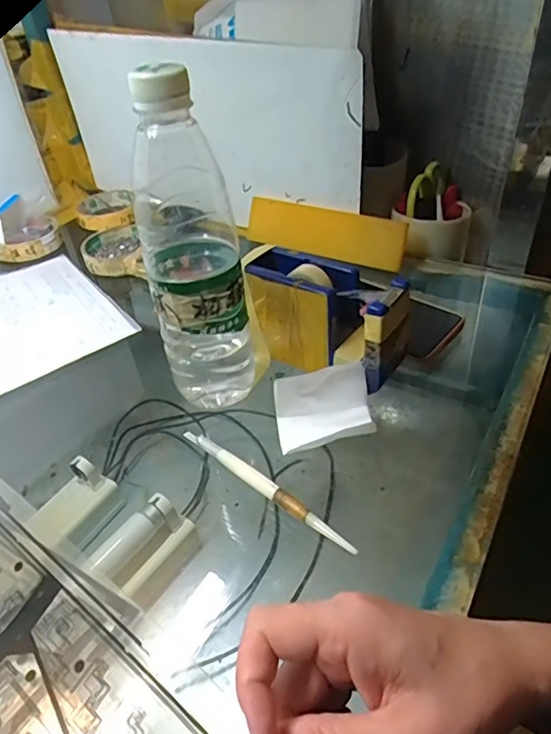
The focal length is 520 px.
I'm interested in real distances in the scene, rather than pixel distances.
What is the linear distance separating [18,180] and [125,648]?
0.625 meters

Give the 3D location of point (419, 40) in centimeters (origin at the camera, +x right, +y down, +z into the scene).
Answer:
(15.3, -34.8, 55.6)

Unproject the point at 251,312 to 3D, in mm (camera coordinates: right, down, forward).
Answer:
(-20, -45, 424)

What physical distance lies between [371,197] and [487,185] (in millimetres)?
127

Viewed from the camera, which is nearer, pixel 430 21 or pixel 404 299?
pixel 404 299

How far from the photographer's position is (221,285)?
0.338 m

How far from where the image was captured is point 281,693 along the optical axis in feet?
0.695

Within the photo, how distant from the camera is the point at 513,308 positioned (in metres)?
0.519

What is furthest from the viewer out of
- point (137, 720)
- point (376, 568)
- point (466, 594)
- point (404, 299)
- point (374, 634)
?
point (376, 568)

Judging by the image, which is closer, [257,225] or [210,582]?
[210,582]

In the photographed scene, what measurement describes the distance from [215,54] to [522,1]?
0.293 m

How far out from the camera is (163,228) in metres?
0.361

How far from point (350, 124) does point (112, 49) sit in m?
0.304

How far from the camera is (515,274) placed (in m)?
0.519

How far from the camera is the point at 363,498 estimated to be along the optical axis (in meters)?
0.538

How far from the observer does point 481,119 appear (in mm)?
546

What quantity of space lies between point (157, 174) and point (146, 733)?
1.012 feet

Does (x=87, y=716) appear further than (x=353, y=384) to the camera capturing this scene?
No

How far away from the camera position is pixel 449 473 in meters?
0.550

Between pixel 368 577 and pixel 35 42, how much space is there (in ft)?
2.401

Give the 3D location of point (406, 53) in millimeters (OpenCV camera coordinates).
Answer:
(143, -343, 571)

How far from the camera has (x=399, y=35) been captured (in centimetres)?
56.6

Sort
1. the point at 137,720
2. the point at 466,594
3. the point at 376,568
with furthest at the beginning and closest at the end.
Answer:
the point at 376,568
the point at 466,594
the point at 137,720
